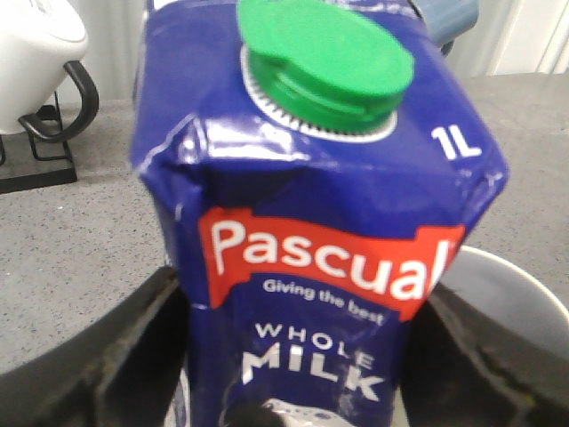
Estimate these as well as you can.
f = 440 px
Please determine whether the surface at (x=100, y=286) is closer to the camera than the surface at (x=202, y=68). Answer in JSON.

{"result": false}

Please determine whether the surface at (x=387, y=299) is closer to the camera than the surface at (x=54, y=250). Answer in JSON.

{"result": true}

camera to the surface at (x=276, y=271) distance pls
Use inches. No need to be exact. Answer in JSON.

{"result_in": 3}

